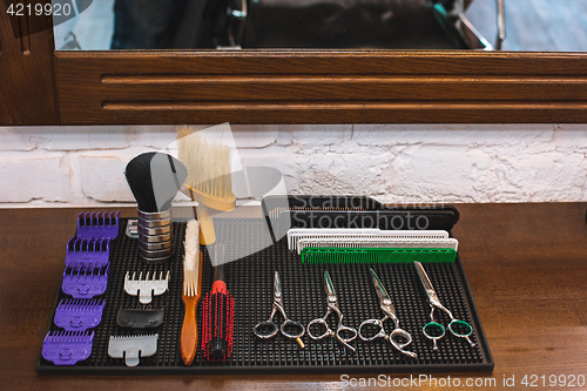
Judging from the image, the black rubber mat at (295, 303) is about 45.4 cm long.
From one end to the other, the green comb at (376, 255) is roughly 17.5 cm.
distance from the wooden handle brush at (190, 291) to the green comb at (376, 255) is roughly 21.5 cm
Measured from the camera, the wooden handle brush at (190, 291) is 86.1 cm away.
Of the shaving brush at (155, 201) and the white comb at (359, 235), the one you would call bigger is the white comb.
